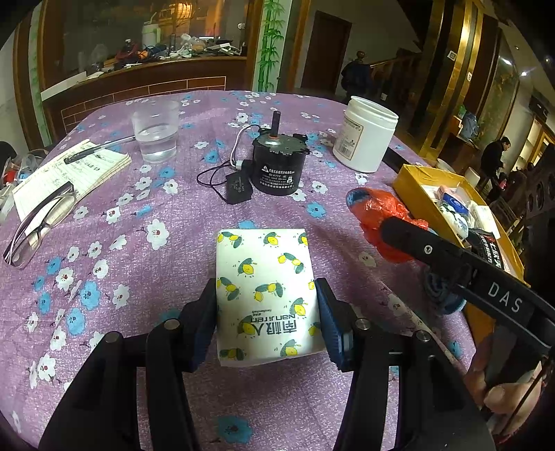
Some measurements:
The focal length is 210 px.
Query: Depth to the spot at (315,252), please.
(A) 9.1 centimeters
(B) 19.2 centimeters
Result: (B) 19.2 centimeters
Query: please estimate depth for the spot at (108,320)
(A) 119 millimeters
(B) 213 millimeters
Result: (A) 119 millimeters
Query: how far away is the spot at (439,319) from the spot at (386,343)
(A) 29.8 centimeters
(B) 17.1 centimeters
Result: (B) 17.1 centimeters
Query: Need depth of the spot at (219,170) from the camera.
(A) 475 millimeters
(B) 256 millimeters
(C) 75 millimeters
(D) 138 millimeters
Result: (B) 256 millimeters
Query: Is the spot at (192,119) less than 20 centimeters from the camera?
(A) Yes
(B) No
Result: (B) No
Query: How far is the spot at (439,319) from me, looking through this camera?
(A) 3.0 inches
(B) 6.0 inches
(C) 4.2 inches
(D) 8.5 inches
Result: (B) 6.0 inches
